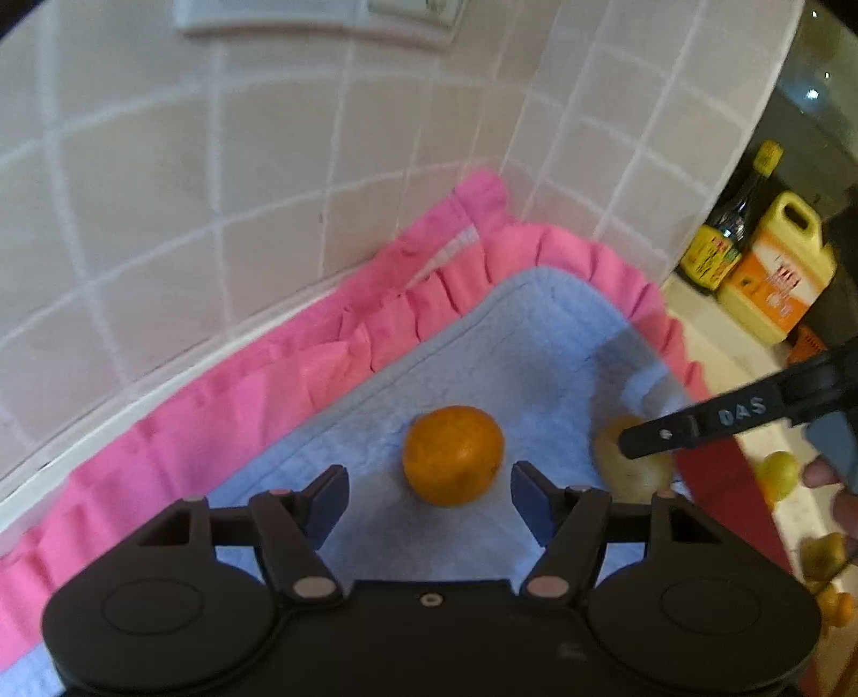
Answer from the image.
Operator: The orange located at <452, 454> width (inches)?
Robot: I'd estimate 2.2 inches.
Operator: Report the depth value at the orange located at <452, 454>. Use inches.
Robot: The depth is 7.9 inches.
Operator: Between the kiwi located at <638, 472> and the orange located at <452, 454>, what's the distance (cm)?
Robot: They're about 13.3 centimeters apart.
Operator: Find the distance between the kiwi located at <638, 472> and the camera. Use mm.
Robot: Looks like 235 millimeters.
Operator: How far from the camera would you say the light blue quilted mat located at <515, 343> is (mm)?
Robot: Depth: 325 millimeters.
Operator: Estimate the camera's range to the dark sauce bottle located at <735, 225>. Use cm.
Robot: That's 41.2 centimeters.
